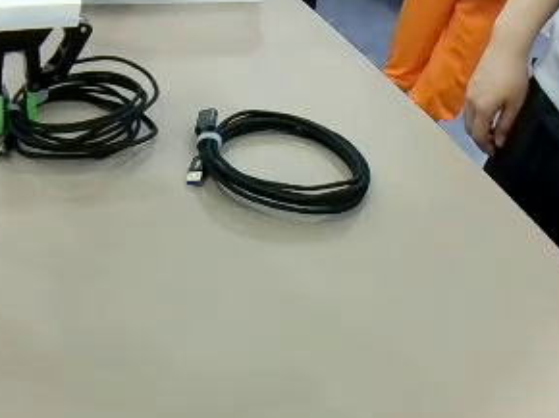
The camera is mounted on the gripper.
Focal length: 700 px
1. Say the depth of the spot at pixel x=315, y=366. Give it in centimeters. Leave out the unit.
43.5
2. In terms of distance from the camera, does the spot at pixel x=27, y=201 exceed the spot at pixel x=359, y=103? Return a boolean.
false
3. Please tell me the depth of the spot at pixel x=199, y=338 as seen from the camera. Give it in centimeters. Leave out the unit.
43.8
